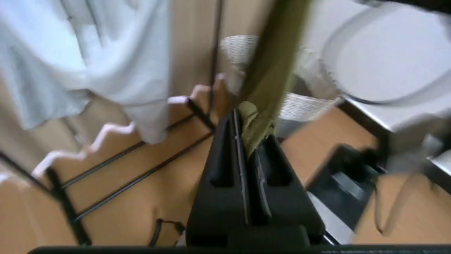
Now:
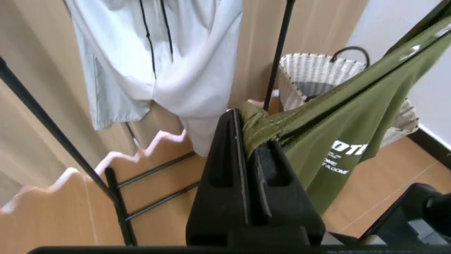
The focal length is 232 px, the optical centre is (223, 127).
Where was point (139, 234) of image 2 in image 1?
[92, 233]
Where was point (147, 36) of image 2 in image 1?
[69, 19]
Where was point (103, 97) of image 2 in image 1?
[29, 90]
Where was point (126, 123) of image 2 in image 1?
[64, 118]
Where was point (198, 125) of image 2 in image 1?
[142, 111]
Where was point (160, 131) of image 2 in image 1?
[105, 124]
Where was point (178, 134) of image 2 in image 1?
[126, 125]
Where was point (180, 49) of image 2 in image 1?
[108, 32]
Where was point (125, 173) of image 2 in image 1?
[69, 171]
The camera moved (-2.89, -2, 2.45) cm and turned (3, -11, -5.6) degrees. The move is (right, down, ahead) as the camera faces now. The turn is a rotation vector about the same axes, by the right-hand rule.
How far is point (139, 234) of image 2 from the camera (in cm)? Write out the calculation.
In image 1: (92, 233)
Lens distortion: small
Corrected for the turn = (92, 233) rotated by (-3, 11, 5.6) degrees = (134, 228)
Shift in y = 228 - 234 = -6 px, too small to triangulate
Depth ≈ 97.1 cm
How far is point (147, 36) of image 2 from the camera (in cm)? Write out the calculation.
In image 1: (69, 19)
Lens distortion: small
Corrected for the turn = (69, 19) rotated by (-3, 11, 5.6) degrees = (138, 32)
Shift in x = 138 - 147 = -9 px, too small to triangulate
Depth ≈ 51.5 cm
